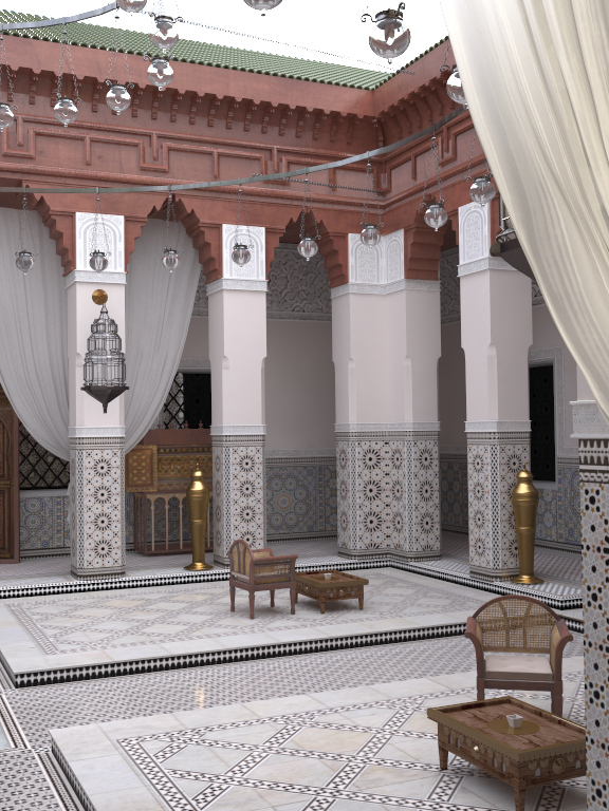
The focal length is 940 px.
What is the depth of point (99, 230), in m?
3.944
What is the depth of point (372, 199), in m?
3.481
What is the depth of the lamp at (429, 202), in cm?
320.6
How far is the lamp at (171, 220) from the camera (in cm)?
396.3
